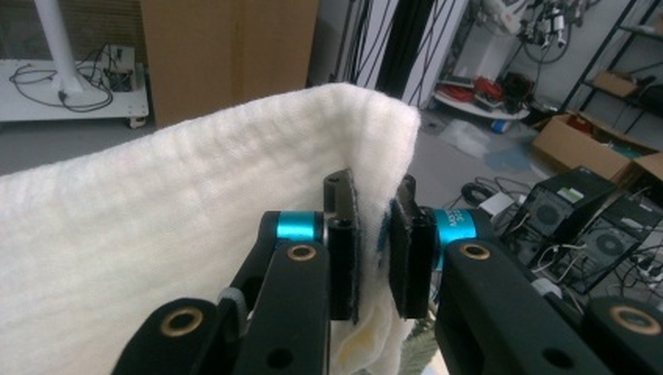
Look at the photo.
**Where in the image do you see the cloth, and how far from the camera (in m)? Not visible? Then just say "skip".**
(196, 227), 0.15 m

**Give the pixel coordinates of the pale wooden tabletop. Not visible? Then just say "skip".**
skip

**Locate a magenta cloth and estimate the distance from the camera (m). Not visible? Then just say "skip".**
skip

